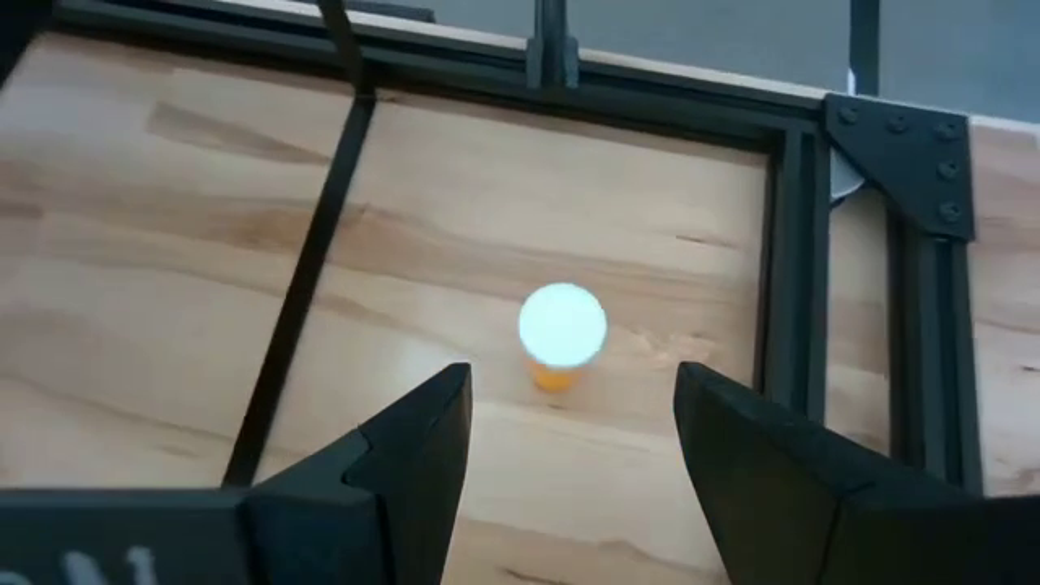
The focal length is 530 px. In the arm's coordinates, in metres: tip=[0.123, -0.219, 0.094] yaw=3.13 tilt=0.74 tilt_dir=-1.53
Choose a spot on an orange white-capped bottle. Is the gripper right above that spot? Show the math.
Orange white-capped bottle: at (561, 324)
Going straight down, the gripper lands at: (565, 441)
Error right in the picture ≈ -0.001 m
Error up in the picture ≈ 0.028 m
Picture right, in the arm's axes = (cos(yaw), sin(yaw)) = (cos(3.13), sin(3.13)) = (-1.000, 0.012)
Picture up, in the arm's axes = (-sin(yaw), cos(yaw)) = (-0.012, -1.000)
Move = error right × picture right + error up × picture up = -0.001 × (-1.000, 0.012) + 0.028 × (-0.012, -1.000) = (0.001, -0.028) m
Target = tip + move = (0.123, -0.219) + (0.001, -0.028) = (0.124, -0.247) m
Length of the move = √(0.001² + (-0.028)²) = 0.028 m
Lined up (within 0.02 m)? 0.028 ≥ 0.02, so no
